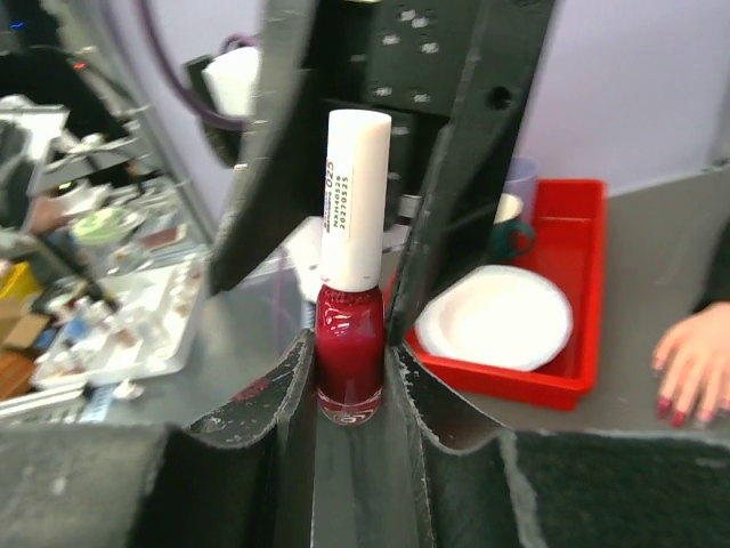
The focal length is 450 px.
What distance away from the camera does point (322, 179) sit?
0.589ft

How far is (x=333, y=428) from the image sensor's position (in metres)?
0.610

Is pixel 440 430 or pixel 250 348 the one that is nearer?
pixel 440 430

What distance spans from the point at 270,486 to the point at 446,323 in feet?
2.016

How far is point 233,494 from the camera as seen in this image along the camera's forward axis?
0.160 ft

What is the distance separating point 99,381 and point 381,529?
55.7cm

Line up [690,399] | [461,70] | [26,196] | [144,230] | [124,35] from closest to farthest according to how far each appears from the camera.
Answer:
[461,70] < [690,399] < [26,196] < [124,35] < [144,230]

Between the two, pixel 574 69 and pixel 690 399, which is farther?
pixel 574 69

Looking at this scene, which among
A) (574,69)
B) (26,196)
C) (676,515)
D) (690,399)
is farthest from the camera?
(574,69)

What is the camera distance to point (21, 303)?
2207mm

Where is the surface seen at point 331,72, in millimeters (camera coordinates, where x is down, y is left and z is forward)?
(-74, 12, 161)

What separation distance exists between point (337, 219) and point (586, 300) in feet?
2.025

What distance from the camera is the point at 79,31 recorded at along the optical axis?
2.084 feet

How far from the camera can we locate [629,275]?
27.30 inches

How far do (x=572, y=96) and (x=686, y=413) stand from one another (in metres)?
0.562

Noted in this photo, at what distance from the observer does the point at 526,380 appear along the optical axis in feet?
1.691

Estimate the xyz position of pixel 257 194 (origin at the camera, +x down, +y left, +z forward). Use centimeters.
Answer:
(-2.5, 3.2, 13.4)

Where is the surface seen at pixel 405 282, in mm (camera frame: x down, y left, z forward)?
(1, -11, 124)

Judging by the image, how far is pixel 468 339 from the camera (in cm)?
64.1

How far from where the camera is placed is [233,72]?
408 mm

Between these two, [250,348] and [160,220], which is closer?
[250,348]

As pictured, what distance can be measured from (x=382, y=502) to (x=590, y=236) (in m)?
0.518

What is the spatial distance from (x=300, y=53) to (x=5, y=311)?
2.579m
